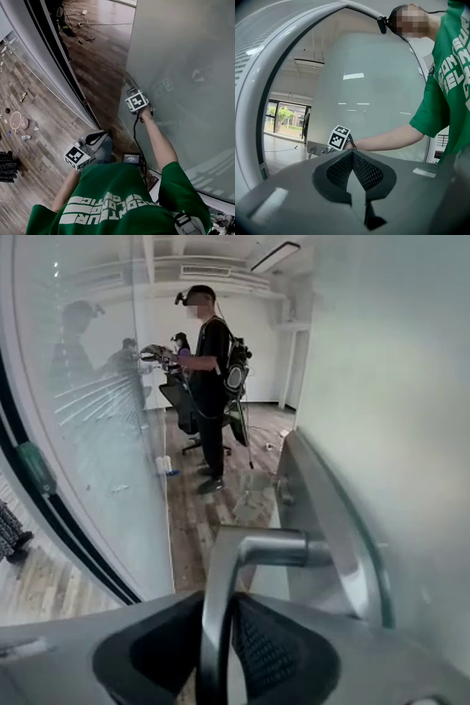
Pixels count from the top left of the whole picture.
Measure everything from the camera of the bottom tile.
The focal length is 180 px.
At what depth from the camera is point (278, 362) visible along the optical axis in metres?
4.479

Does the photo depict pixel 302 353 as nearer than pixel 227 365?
No

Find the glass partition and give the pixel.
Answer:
[93,432]

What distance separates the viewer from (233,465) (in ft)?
7.314

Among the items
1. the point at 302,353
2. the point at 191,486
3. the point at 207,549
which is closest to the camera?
the point at 207,549

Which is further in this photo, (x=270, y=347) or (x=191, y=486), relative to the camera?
(x=270, y=347)

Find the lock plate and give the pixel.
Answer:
(336,542)

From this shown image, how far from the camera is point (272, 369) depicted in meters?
4.537

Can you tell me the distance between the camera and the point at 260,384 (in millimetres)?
4652

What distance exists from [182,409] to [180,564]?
5.137 feet

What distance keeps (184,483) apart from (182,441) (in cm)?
114.0

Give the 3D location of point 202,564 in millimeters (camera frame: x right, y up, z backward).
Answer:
(-215, -632, -1118)

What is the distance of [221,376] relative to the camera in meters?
1.246

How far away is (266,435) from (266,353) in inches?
103.71

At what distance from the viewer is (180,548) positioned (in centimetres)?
121.7

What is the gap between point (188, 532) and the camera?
1.350m

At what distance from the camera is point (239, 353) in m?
1.215

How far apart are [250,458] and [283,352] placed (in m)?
3.635

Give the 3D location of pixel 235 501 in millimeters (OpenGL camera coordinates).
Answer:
(7, -286, -1683)
